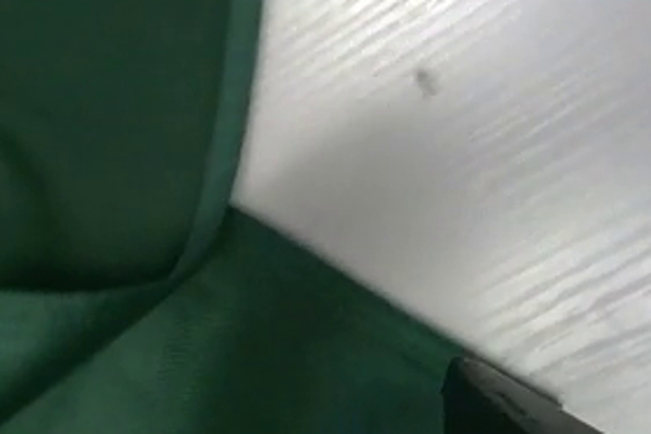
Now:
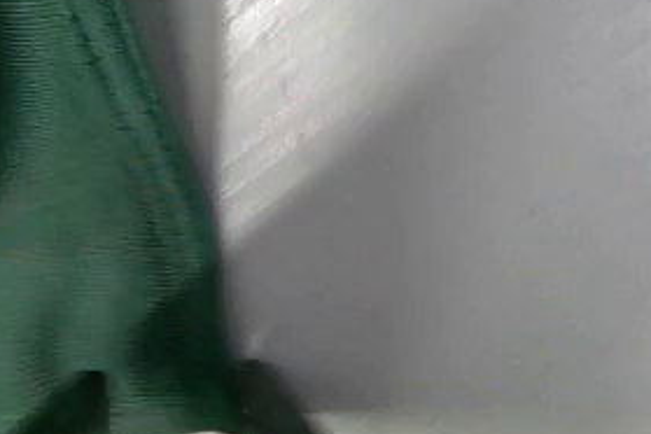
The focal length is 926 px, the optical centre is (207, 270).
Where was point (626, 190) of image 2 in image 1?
[561, 372]
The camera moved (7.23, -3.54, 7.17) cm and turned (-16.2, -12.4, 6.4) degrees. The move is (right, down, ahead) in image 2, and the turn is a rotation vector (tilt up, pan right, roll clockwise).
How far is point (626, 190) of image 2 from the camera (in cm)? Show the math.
Match in image 1: (561, 372)
Lens distortion: small
Corrected for the turn = (561, 372) rotated by (16.2, 12.4, -6.4) degrees = (820, 46)
Shift in x = 820 - 626 = 194 px
Pixels from centre = 820 - 207 = 613 px
Depth = (focal length × move right - pixels from centre × move ahead) / shift = (926 × 7.23 - 613 × 7.17) / 194 = (6694.98 - 4395.21) / 194 = 2299.77 / 194 = 11.9 cm
